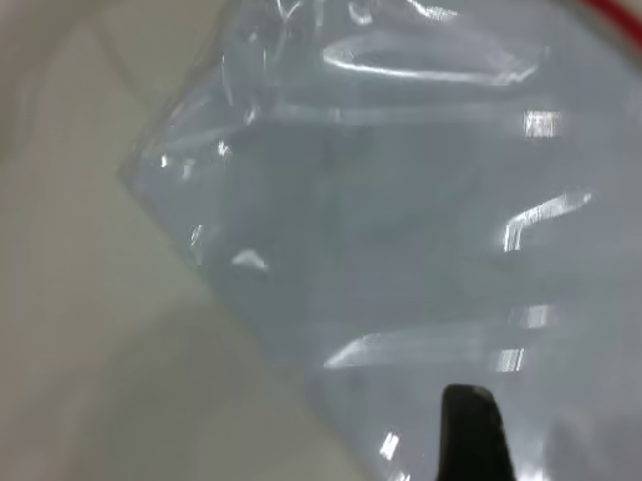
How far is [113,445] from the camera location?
394 millimetres

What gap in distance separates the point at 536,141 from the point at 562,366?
109 millimetres

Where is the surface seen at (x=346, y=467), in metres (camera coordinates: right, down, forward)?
(0.012, 0.105, 0.352)

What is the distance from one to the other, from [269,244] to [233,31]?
13.5cm

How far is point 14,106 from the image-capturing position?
19.01 inches

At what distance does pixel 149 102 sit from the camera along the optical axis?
17.72 inches

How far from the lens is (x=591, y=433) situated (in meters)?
0.32

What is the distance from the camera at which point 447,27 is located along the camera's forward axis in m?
0.40

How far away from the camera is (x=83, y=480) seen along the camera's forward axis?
0.39 meters

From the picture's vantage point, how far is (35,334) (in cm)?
42.8

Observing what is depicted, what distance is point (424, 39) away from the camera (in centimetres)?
40.1

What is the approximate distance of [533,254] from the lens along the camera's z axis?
351 millimetres

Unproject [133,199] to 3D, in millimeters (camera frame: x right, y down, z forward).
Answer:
(-107, -23, 435)

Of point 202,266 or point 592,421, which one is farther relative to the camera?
point 202,266

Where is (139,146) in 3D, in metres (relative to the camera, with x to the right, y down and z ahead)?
(-0.105, -0.055, 0.444)

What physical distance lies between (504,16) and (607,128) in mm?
82

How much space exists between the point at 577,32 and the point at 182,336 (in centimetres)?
25.4

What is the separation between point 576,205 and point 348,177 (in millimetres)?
114

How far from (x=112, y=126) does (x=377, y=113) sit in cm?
16.4

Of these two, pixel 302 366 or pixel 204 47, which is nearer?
pixel 302 366
